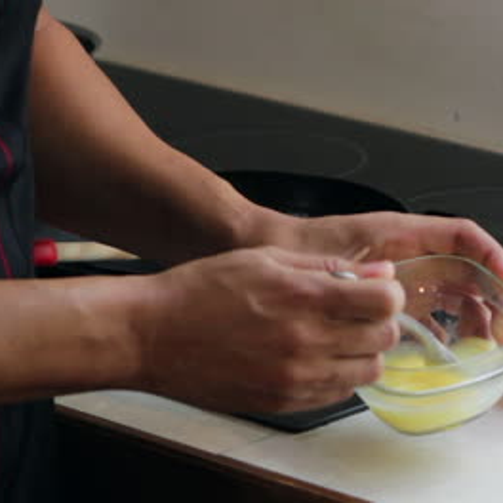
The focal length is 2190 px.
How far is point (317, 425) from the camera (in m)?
1.326
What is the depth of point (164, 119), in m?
1.964
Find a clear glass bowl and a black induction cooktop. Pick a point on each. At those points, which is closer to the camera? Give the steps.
Clear glass bowl: at (465, 334), depth ≈ 133.0 cm
Black induction cooktop: at (462, 189), depth ≈ 178.6 cm
Comparison: 133.0 < 178.6
Closer: clear glass bowl
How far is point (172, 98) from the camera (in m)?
2.046
